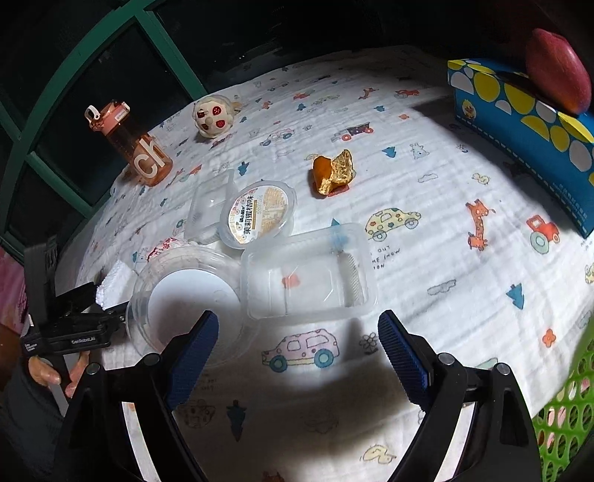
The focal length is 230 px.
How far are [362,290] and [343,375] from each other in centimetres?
5.9

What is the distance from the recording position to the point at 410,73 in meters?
0.306

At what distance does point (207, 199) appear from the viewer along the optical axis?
283 millimetres

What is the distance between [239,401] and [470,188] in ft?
0.846

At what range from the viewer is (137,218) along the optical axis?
35.6 cm

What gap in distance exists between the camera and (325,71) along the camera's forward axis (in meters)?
0.423

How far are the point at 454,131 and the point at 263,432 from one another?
347 millimetres

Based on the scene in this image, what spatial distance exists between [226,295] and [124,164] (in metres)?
0.712

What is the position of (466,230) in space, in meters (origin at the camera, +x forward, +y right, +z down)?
(0.140, 0.131, -0.018)

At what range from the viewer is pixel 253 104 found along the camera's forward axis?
0.433m

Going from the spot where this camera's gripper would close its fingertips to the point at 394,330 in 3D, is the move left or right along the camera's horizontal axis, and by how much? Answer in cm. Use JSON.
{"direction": "right", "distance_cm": 4.3}

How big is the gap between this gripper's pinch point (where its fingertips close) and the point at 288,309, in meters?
0.037

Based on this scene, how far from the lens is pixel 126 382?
55 mm

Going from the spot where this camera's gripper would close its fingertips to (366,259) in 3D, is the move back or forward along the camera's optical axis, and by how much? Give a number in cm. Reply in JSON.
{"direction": "forward", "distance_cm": 3.3}

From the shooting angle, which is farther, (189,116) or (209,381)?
(189,116)

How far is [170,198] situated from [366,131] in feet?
1.028

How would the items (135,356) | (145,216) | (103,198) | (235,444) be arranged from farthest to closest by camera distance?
(103,198)
(145,216)
(135,356)
(235,444)

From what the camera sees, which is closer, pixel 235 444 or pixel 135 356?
pixel 235 444

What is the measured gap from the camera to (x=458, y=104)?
0.178 metres

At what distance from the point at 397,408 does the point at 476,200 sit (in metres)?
0.171

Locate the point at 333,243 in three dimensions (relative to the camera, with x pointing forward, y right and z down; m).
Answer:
(0.180, 0.029, -0.007)

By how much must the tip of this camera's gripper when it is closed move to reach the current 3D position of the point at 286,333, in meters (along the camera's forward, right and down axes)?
(0.027, -0.009, 0.021)

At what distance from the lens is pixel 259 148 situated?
0.303m

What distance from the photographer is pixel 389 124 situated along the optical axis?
0.235 m

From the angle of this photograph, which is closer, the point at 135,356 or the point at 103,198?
the point at 135,356

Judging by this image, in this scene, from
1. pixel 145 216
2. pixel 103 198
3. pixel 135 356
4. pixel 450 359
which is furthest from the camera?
pixel 103 198

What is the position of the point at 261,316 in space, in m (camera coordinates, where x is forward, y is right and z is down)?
(0.170, -0.027, 0.049)
